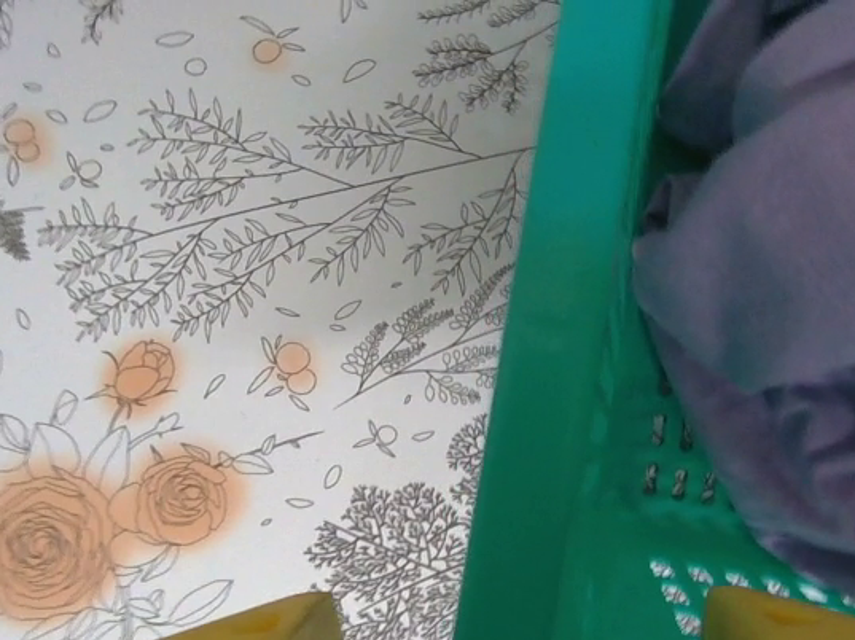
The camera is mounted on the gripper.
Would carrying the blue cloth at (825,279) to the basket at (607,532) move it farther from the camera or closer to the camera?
farther

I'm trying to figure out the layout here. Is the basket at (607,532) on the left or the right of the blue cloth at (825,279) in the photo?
left

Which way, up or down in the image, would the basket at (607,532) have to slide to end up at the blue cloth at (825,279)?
up

